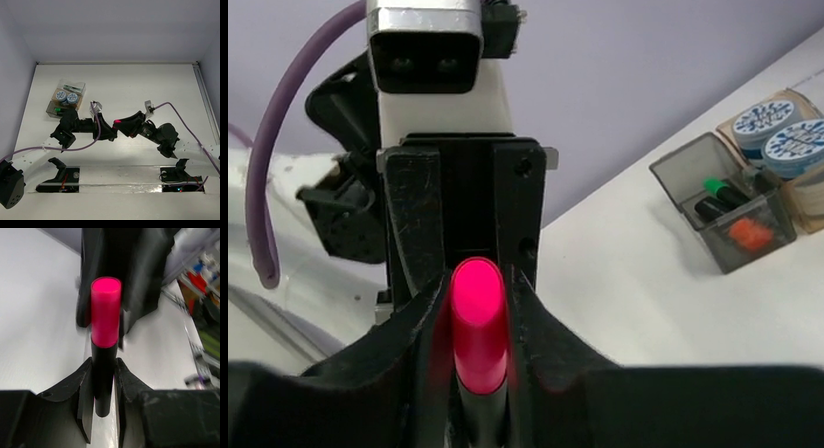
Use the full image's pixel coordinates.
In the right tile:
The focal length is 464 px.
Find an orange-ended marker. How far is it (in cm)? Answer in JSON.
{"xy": [752, 233], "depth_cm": 41.7}
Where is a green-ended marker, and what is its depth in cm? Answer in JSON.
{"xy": [718, 187], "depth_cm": 50.8}
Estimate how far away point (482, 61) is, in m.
0.195
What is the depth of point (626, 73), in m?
0.687
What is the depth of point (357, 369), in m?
0.074
